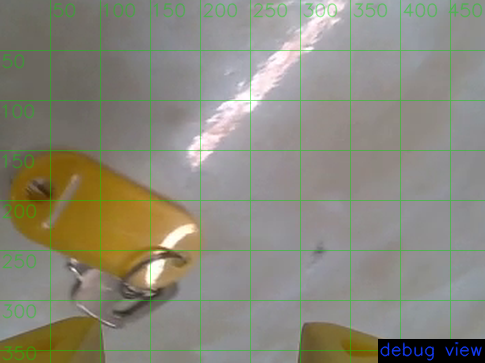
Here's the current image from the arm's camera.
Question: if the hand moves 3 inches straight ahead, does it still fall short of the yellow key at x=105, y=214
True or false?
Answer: false

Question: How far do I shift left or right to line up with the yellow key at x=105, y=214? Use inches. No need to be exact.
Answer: 1 to the left

